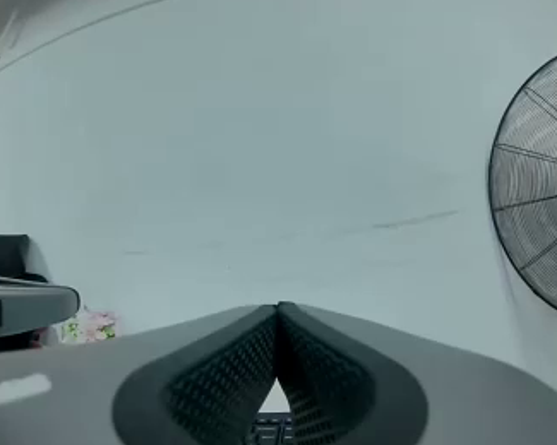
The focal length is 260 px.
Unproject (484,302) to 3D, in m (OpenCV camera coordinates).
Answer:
(0.585, 0.248, 0.628)

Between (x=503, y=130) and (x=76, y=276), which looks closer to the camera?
(x=503, y=130)

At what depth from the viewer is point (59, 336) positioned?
1.806ft

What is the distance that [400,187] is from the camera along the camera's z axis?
0.684 m

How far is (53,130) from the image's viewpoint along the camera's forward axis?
81.1 centimetres

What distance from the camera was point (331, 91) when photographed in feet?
2.396

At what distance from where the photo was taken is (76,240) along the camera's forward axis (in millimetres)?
753

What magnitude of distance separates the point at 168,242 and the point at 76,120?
648 millimetres

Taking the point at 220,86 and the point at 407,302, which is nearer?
the point at 407,302

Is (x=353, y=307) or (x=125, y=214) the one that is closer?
(x=353, y=307)

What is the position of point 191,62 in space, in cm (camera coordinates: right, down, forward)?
(-31.7, -56.3, 78.5)

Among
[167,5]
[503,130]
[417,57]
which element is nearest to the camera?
[503,130]

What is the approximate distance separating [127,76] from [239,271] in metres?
0.833

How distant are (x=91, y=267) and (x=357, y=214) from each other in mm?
835

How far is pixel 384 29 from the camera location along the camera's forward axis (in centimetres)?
73.8

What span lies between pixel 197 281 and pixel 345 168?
52.0 cm

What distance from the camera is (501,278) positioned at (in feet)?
2.065

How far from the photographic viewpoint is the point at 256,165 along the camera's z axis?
72.7cm

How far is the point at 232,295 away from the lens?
2.281ft

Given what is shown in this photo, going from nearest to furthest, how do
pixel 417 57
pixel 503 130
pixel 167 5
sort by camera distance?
1. pixel 503 130
2. pixel 417 57
3. pixel 167 5

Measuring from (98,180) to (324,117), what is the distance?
0.776 meters

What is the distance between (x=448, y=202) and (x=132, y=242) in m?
0.941

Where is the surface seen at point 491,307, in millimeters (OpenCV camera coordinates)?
(610, 266, 624)
